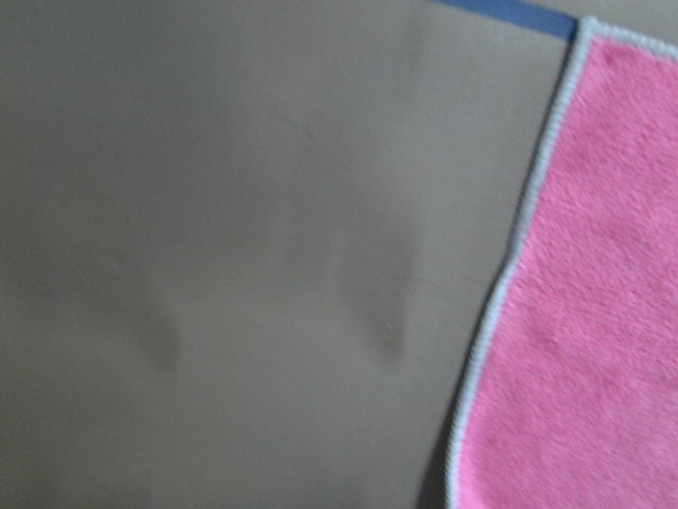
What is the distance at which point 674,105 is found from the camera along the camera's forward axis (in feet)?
0.669

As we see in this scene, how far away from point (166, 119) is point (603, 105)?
17.8 cm

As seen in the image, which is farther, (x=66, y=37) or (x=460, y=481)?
(x=460, y=481)

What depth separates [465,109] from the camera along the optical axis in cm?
20.3

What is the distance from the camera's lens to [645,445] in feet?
0.720

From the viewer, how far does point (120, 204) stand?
0.649 feet

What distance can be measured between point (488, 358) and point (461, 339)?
14 millimetres

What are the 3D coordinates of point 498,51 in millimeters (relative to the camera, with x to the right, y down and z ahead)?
(65, -84, 201)

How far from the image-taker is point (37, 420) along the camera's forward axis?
20.5 cm

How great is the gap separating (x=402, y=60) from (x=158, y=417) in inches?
7.04

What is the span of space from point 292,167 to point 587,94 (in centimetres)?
12.5

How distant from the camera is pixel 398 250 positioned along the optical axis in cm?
20.7

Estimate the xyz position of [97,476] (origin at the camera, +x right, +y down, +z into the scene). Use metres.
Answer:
(-0.103, 0.093, 0.209)

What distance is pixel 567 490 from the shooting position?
21.9 cm

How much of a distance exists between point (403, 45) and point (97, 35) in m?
0.120

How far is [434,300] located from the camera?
210mm

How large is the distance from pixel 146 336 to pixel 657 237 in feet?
0.720

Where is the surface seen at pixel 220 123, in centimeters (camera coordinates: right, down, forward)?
(-4.7, -5.4, 19.7)

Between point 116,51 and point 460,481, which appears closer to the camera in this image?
point 116,51

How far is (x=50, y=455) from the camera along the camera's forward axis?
0.206 meters
